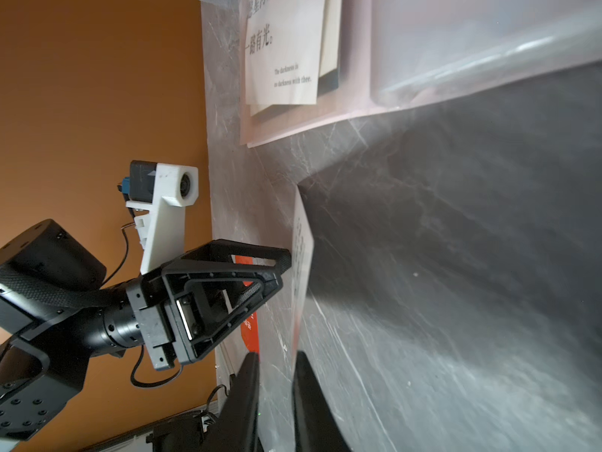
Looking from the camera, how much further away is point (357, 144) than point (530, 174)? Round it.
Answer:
0.06 m
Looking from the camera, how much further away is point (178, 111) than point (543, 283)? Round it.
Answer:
0.45 m
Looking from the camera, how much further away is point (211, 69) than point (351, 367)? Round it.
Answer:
0.28 m
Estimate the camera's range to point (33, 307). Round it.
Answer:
0.17 m
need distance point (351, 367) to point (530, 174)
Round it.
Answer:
0.14 m
